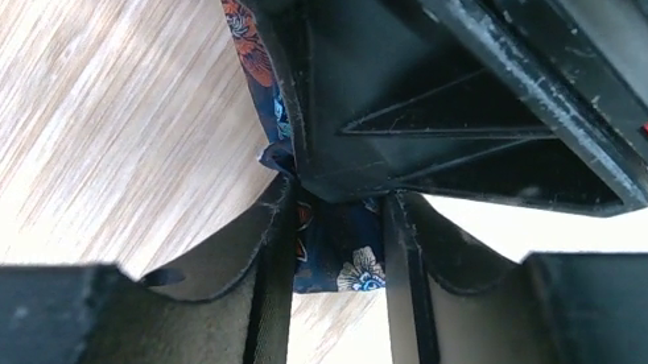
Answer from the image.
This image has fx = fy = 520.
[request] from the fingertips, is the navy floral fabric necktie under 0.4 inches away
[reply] no
